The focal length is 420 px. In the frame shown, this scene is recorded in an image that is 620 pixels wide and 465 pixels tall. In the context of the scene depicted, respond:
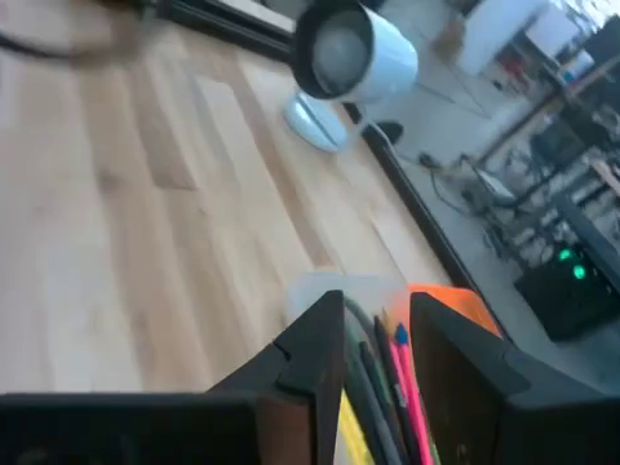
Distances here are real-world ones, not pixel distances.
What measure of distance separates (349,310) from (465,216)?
9.465ft

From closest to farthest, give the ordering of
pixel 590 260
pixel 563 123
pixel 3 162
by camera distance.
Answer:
pixel 3 162
pixel 590 260
pixel 563 123

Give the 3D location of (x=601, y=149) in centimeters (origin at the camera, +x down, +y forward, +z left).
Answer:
(-56.6, 270.4, -197.7)

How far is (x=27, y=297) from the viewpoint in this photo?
0.826 feet

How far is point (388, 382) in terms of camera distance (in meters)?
0.341

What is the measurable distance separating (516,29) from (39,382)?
4.493 meters

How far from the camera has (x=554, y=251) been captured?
2639 mm

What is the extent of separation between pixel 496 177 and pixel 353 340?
336.1cm

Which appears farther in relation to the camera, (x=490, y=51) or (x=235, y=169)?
(x=490, y=51)

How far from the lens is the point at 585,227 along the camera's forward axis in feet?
8.672

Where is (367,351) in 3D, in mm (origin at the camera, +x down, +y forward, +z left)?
(99, 343, -48)

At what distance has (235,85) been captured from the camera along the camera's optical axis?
1.759 ft

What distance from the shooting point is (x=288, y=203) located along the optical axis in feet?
1.469

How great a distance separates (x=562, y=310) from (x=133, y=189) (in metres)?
2.824

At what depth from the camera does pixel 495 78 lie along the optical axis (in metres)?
3.909

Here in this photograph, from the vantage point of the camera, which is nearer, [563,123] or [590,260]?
[590,260]

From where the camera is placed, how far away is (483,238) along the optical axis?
2.957m
